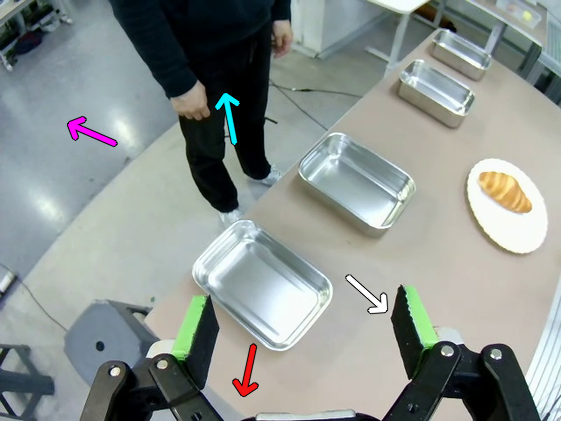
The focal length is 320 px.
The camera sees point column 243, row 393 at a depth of 41.8 centimeters.
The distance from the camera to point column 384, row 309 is 47.3 centimeters.
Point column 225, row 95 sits 87.4 centimeters from the camera.
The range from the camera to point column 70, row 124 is 190.3 centimeters.
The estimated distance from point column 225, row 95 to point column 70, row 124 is 175.0 centimeters.
